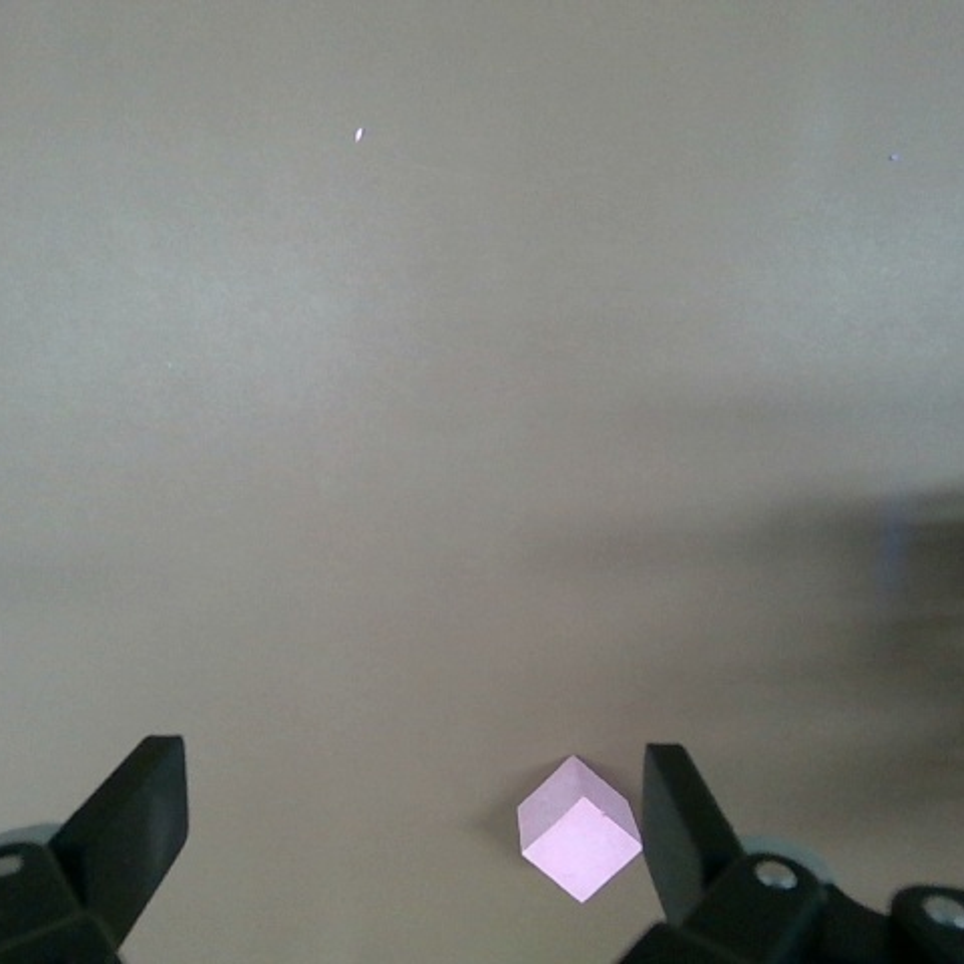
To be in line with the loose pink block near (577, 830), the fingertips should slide 8.9 centimetres right.
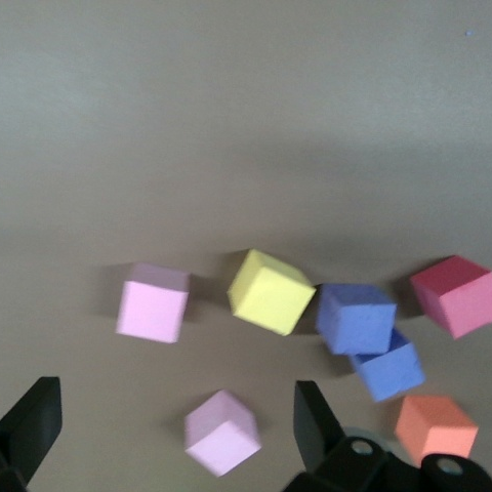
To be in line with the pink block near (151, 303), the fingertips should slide 4.3 centimetres left.
